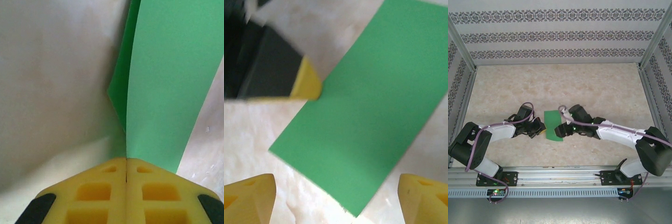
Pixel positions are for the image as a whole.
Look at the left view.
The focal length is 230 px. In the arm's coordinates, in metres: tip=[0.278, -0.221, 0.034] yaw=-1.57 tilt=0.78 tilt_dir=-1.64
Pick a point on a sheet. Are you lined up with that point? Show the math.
Sheet: at (187, 55)
Going straight down, the gripper lands at: (96, 144)
Error right in the picture ≈ 0.061 m
Error up in the picture ≈ 0.029 m
Picture right, in the arm's axes = (cos(yaw), sin(yaw)) = (cos(-1.57), sin(-1.57)) = (0.001, -1.000)
Picture up, in the arm's axes = (-sin(yaw), cos(yaw)) = (1.000, 0.001)
Move = error right · picture right + error up · picture up = 0.061 · (0.001, -1.000) + 0.029 · (1.000, 0.001) = (0.029, -0.061) m
New position = tip + move = (0.278, -0.221) + (0.029, -0.061) = (0.307, -0.282) m
Distance to move = √(0.029² + (-0.061)²) = 0.068 m
Lined up (within 0.02 m)? 0.068 ≥ 0.02, so no
